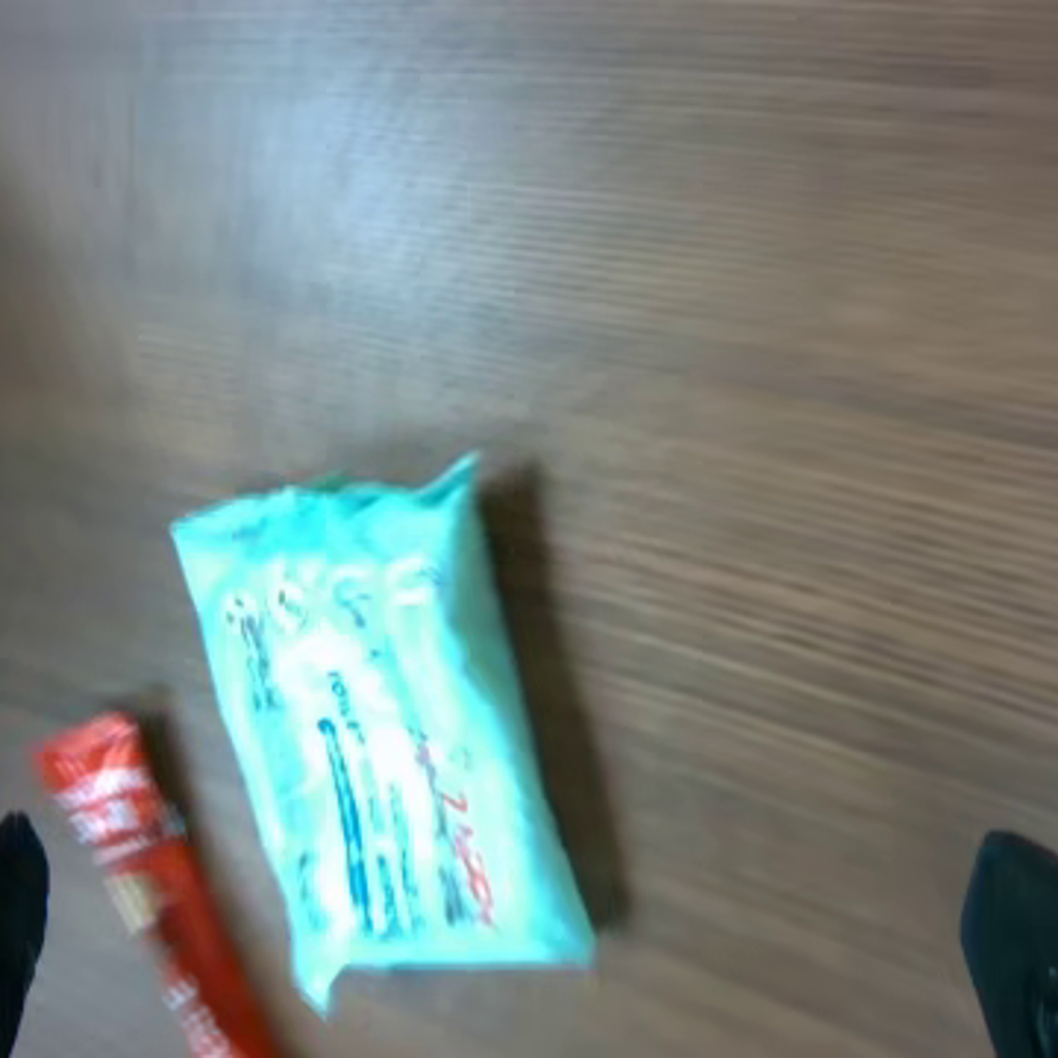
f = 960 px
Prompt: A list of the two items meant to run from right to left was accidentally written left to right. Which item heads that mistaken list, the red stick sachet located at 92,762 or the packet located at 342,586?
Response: the red stick sachet

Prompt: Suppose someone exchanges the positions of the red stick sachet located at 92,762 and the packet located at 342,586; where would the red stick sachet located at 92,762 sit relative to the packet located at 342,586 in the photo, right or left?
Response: right

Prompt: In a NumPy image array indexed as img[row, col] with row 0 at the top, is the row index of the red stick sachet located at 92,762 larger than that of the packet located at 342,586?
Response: yes

